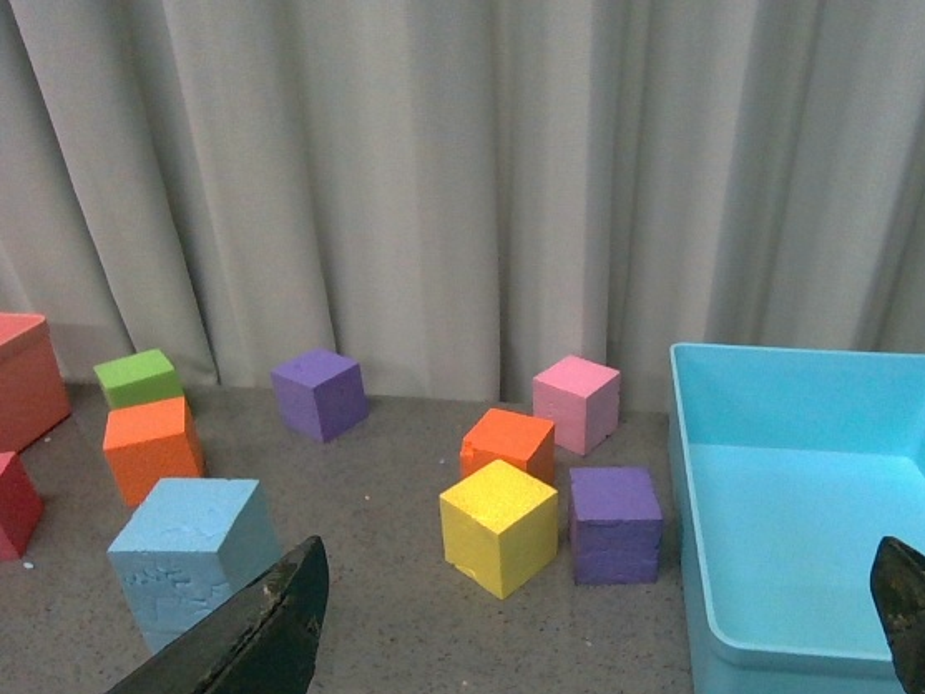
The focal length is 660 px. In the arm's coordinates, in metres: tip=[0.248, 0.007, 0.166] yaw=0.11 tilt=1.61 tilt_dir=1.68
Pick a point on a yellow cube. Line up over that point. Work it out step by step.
Yellow cube: at (500, 513)
Going straight down, the gripper lands: below the picture
Gap right in the picture ≈ -0.034 m
Gap up in the picture ≈ 0.277 m
Picture right, in the arm's axes = (cos(yaw), sin(yaw)) = (cos(0.11), sin(0.11)) = (0.994, 0.110)
Picture up, in the arm's axes = (-sin(yaw), cos(yaw)) = (-0.110, 0.994)
Move = gap right × picture right + gap up × picture up = -0.034 × (0.994, 0.110) + 0.277 × (-0.110, 0.994) = (-0.064, 0.272) m
Target = tip + move = (0.248, 0.007) + (-0.064, 0.272) = (0.184, 0.279) m
Distance to move = √((-0.064)² + 0.272²) = 0.279 m
Lined up to begin with (within 0.02 m)? 0.279 ≥ 0.02, so no
